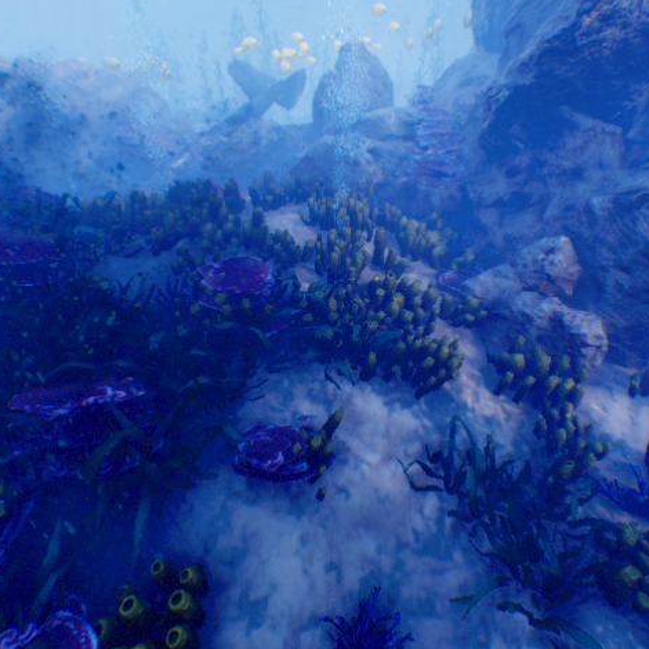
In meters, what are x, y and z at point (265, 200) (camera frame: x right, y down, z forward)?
(-1.24, -2.67, 9.34)

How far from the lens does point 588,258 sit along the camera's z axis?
6839 millimetres

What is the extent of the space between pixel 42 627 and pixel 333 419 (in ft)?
9.99

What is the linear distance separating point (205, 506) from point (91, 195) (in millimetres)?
14767

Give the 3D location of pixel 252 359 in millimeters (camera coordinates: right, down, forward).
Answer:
(-956, 449, 5946)

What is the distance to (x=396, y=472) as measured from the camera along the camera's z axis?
535 cm

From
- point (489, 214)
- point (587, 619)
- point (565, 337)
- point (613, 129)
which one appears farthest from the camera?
point (489, 214)

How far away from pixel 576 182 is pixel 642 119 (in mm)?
2514

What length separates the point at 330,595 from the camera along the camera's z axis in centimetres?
432

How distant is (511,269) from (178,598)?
249 inches

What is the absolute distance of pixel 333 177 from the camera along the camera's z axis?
1110 centimetres

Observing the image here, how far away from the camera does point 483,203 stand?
9298 mm

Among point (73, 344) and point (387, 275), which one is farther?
point (387, 275)

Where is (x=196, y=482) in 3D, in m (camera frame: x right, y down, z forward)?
(-1.33, 1.64, 4.77)

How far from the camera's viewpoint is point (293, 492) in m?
4.93

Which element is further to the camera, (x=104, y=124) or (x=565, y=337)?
(x=104, y=124)

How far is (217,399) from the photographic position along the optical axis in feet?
17.3

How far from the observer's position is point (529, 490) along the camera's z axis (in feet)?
15.8

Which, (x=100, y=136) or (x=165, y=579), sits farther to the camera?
(x=100, y=136)

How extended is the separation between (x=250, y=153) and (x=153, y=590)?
13523 millimetres

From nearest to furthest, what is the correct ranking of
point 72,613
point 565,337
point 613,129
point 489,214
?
point 72,613 → point 565,337 → point 613,129 → point 489,214

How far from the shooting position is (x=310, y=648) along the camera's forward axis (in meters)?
4.02

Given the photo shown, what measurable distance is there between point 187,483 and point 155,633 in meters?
1.17
